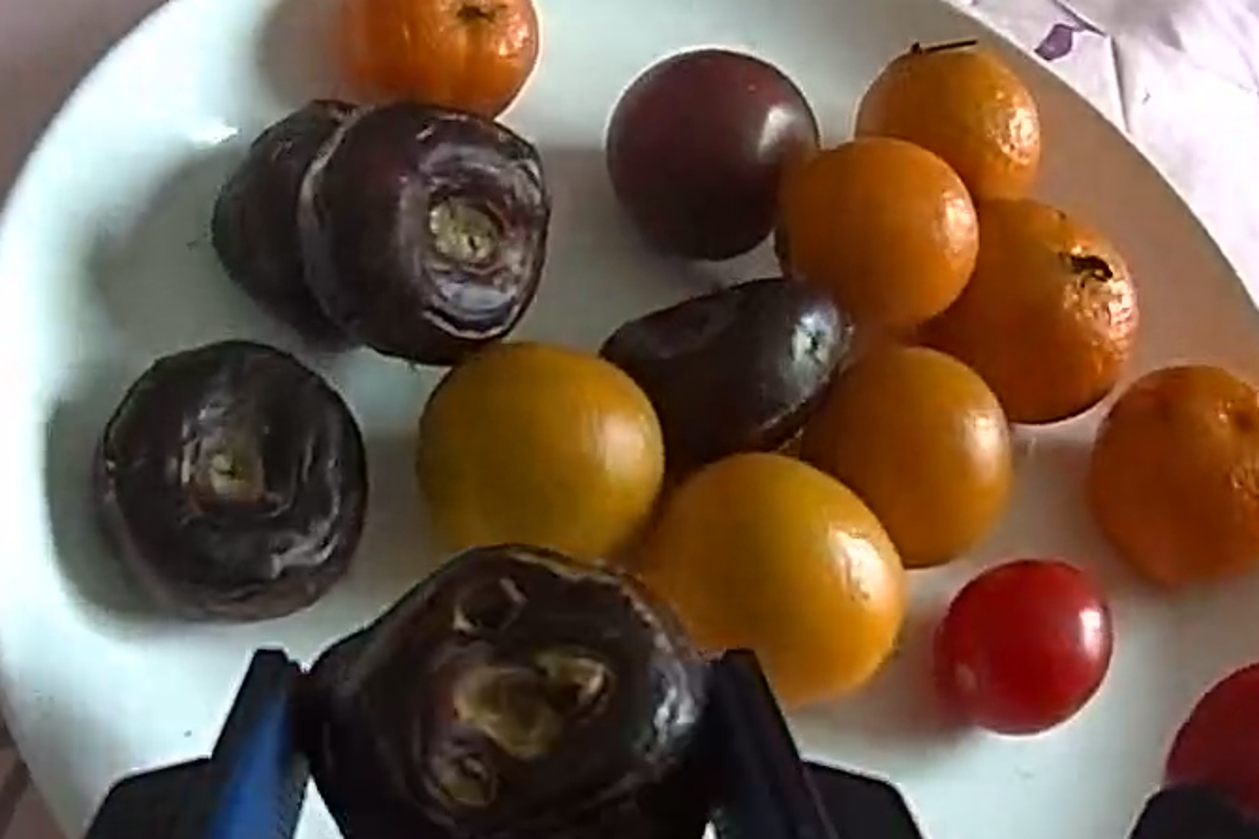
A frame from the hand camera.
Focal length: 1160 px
With respect to the white plate at (164, 167), the small red tomato at (1021, 642) is positioned to the right in the frame.
Given the location of the purple plum at (712, 149), the move that brings the small red tomato at (1021, 642) there in camera terms is 1.8 inches left, 3.3 inches up and 1.4 inches forward.
The way the small red tomato at (1021, 642) must go, vertically in the frame, to land at the white plate at (164, 167) is up.
